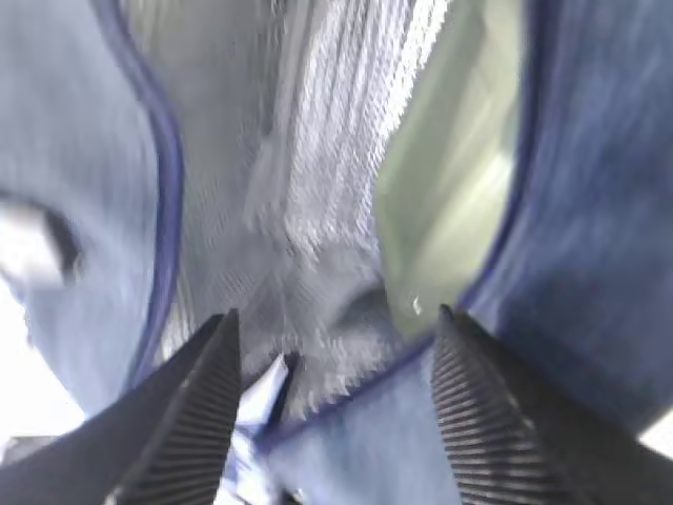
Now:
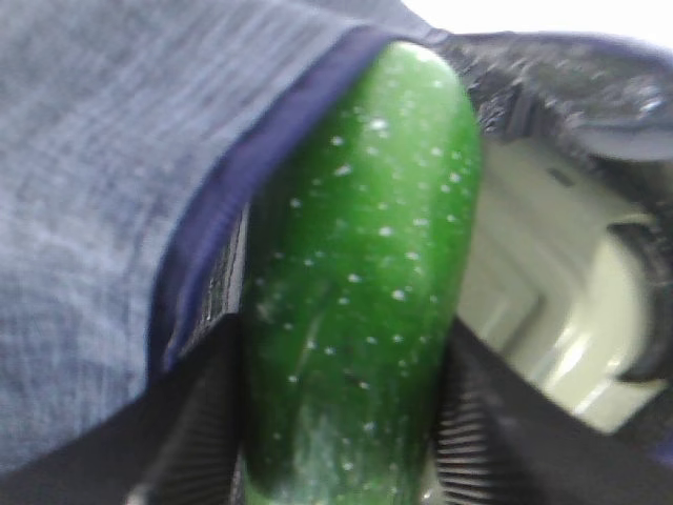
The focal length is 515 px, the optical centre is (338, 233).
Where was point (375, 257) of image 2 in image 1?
out of view
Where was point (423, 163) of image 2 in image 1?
out of view
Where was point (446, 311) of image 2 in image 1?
moved
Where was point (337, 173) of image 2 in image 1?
out of view
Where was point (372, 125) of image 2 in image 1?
out of view
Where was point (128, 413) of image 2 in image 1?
on the gripper
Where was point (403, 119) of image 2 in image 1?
out of view
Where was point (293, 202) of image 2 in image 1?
out of view
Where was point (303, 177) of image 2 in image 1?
out of view
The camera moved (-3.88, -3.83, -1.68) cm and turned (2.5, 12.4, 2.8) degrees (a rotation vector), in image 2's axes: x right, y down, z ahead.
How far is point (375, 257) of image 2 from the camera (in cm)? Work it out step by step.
In image 1: out of view, so can't triangulate
Depth ~ 8.4 cm
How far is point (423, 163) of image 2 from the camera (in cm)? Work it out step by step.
In image 1: out of view, so can't triangulate
Depth ~ 8.7 cm
